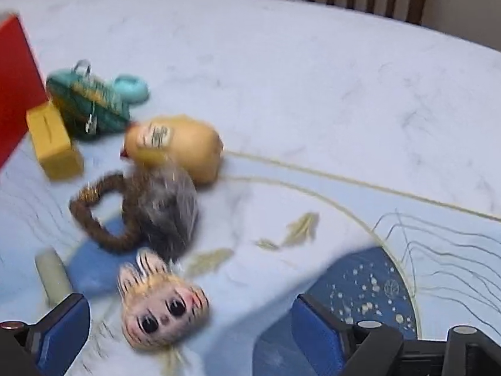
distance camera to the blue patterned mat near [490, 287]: 9.9 inches.
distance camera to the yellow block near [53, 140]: 13.8 inches.
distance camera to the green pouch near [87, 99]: 14.3 inches.
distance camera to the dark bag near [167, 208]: 11.3 inches.
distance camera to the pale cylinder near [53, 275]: 10.9 inches.
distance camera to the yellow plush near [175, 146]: 12.2 inches.
